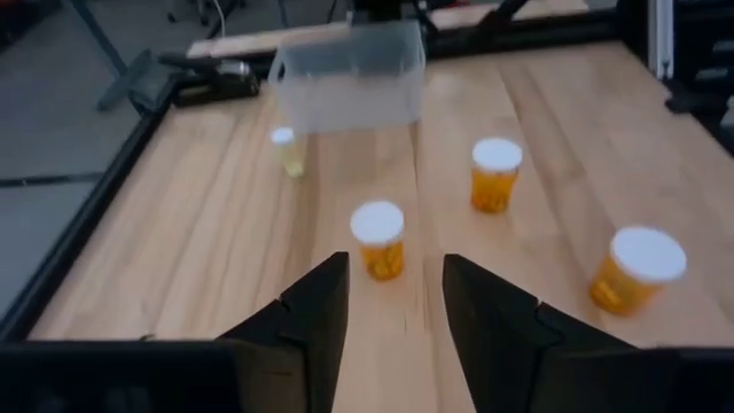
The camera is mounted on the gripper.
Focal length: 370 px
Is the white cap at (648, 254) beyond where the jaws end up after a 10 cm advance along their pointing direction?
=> yes
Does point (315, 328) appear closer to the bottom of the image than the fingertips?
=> yes
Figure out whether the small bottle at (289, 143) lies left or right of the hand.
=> left
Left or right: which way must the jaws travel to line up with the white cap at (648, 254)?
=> right
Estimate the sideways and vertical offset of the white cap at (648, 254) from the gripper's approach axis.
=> right 18.9 cm, then down 6.4 cm
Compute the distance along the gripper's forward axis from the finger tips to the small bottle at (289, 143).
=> 32.0 cm
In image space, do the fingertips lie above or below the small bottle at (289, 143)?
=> below
